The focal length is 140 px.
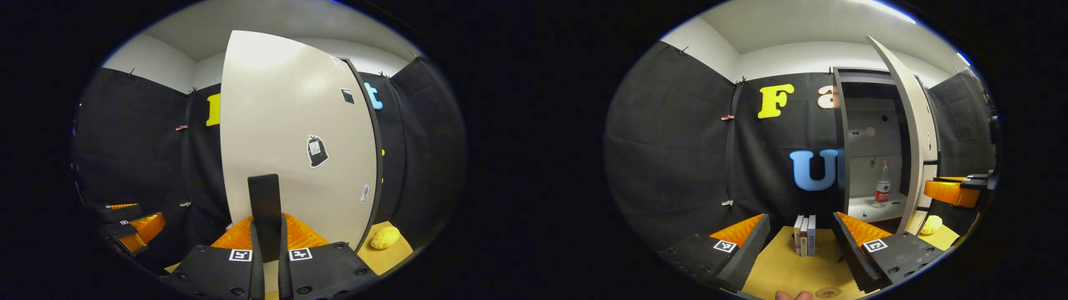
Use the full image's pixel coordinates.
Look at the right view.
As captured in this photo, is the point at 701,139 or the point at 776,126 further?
the point at 776,126

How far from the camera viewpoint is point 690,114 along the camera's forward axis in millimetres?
556

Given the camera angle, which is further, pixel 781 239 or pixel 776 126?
pixel 776 126

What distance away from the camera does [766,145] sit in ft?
2.93

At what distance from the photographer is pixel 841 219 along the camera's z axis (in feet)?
0.41

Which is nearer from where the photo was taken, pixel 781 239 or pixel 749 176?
pixel 781 239

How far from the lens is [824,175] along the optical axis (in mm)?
820

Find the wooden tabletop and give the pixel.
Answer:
(784, 266)

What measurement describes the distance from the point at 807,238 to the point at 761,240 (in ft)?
1.63

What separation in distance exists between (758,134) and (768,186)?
423 millimetres

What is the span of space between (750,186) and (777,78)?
0.99 m

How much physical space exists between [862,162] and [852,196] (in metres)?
0.21

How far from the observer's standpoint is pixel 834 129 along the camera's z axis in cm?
83.9

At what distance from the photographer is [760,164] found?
2.907 ft

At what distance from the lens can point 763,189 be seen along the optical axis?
0.87 metres

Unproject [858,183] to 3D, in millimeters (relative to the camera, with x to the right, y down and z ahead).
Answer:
(301, 184, 628)

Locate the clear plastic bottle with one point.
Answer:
[883,185]

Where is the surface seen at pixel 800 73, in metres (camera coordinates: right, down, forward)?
(-0.002, -0.748, 0.928)

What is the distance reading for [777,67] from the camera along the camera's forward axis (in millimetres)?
960
